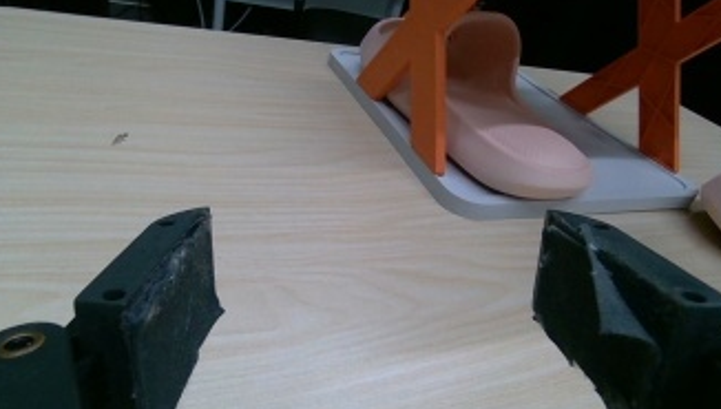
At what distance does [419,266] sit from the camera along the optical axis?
25.4cm

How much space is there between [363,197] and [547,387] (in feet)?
0.471

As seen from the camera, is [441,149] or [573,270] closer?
[573,270]

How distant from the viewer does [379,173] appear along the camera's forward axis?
1.058 feet

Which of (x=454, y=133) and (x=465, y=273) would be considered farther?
(x=454, y=133)

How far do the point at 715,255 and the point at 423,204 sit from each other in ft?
0.708

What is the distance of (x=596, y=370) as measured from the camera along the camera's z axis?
86 mm

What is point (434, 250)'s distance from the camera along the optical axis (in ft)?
0.880

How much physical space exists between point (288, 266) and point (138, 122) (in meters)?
0.154

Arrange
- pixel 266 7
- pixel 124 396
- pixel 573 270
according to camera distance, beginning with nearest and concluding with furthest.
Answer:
1. pixel 124 396
2. pixel 573 270
3. pixel 266 7

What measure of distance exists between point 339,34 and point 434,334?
1.172 meters

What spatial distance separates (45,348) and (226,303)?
0.145m

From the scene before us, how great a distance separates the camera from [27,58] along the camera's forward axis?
33.8 centimetres

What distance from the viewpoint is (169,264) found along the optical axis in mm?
76

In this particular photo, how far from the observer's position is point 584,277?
9.0cm

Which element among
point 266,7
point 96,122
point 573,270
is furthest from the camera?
point 266,7

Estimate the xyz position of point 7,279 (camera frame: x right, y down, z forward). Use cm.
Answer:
(-14.2, 3.0, 18.4)

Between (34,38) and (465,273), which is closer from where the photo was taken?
(465,273)

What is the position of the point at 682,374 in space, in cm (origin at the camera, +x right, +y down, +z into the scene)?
(4.8, 2.5, 7.2)

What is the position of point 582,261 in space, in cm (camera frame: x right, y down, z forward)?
(4.1, 1.1, 9.1)

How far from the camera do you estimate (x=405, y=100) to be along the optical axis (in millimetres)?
367

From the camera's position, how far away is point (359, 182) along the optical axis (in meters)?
0.308

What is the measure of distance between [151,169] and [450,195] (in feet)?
0.584
